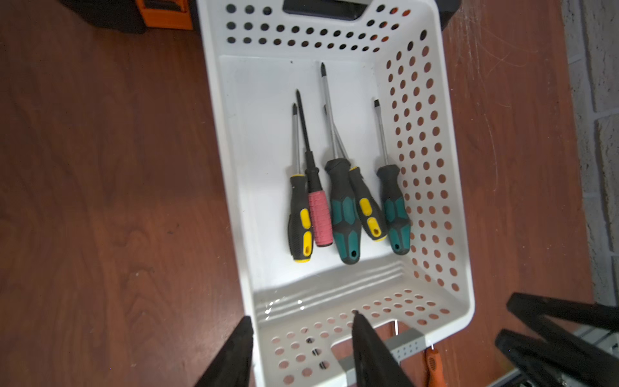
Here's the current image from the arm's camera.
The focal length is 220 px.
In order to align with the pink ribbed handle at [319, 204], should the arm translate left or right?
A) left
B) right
B
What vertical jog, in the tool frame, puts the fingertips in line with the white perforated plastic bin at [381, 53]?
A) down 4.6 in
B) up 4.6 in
B
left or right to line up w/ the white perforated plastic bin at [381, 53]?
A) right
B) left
A
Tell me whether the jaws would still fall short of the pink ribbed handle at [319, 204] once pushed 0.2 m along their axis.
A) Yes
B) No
B
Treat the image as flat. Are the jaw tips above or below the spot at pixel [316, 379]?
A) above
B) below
A
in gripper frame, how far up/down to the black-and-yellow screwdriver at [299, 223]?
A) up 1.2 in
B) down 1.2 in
B
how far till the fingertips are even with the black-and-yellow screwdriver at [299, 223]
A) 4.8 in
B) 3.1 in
A
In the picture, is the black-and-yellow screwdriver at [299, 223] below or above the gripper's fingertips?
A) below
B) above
B
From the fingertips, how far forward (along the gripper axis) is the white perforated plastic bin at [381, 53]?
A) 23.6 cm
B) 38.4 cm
A
